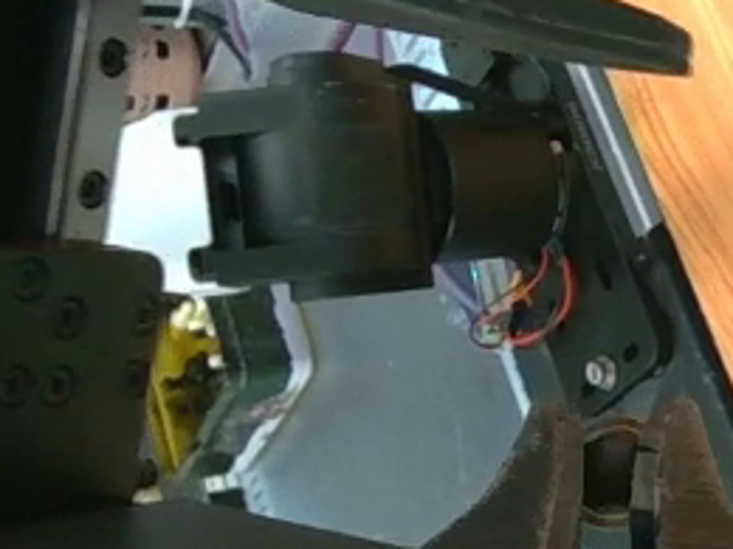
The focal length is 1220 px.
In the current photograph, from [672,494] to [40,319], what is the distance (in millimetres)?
107

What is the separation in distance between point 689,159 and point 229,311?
1.253 ft

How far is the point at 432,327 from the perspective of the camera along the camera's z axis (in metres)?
0.632

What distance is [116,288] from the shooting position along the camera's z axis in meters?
0.193

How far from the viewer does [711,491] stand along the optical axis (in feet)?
0.347

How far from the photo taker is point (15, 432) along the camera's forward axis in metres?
0.183

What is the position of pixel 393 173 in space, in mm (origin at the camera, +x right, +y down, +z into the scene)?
(11, -36, 437)

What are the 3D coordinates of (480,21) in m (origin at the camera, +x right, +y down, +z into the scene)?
(0.014, -0.030, 0.145)

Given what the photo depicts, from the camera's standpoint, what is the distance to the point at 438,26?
15.3cm

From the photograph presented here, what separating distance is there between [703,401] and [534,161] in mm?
118

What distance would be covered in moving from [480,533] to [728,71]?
1.166 ft

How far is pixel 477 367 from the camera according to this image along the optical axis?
59.2 cm

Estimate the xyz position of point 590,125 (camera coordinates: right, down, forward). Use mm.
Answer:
(92, -62, 493)

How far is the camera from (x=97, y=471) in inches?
7.67

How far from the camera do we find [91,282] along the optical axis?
0.619 ft

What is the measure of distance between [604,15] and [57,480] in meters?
0.104

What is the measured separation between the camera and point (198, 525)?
18.4 cm
